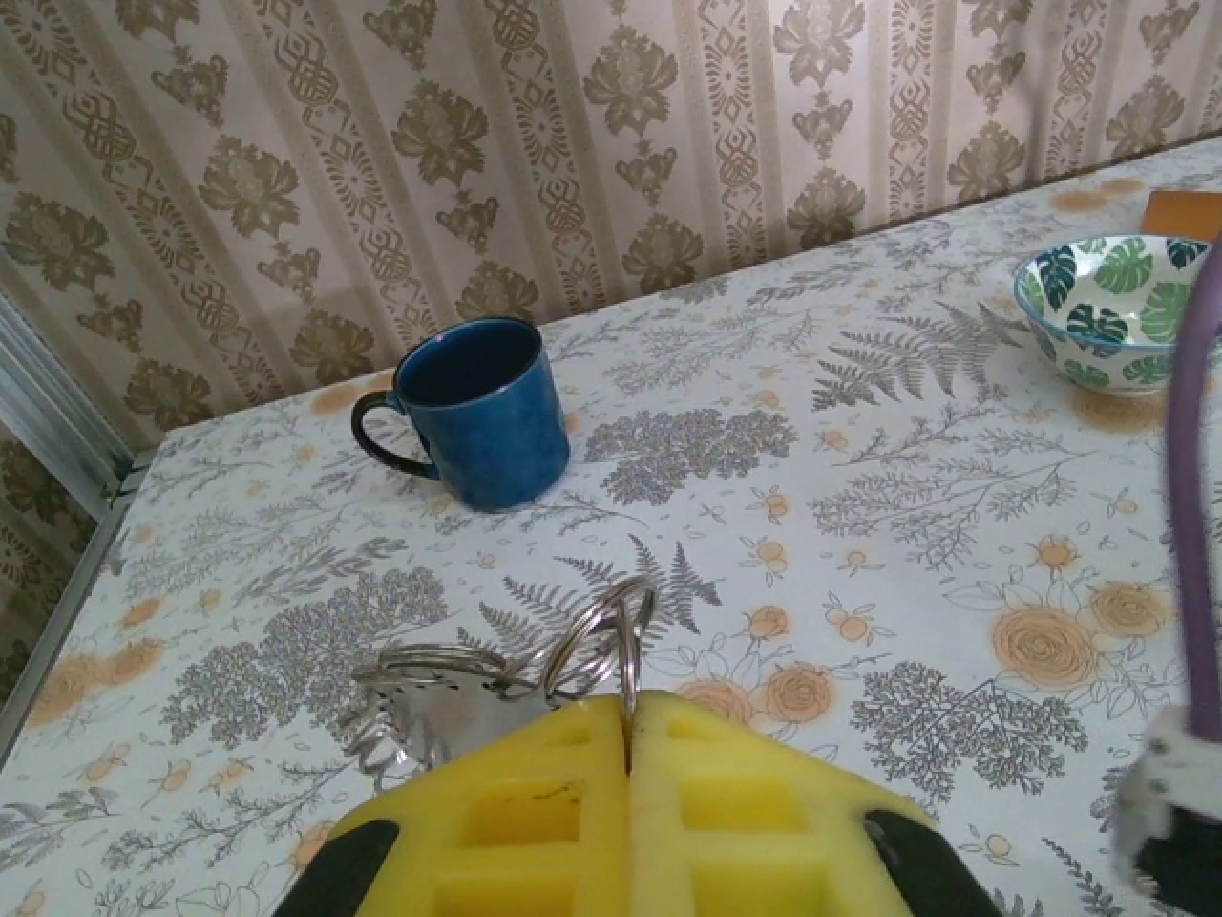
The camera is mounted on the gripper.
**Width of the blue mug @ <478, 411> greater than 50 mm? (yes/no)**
yes

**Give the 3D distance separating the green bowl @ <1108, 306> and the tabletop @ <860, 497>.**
Measured point to point, the green bowl @ <1108, 306> and the tabletop @ <860, 497> are 0.210 m apart.

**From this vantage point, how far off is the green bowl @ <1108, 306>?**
The range from the camera to the green bowl @ <1108, 306> is 0.450 m.

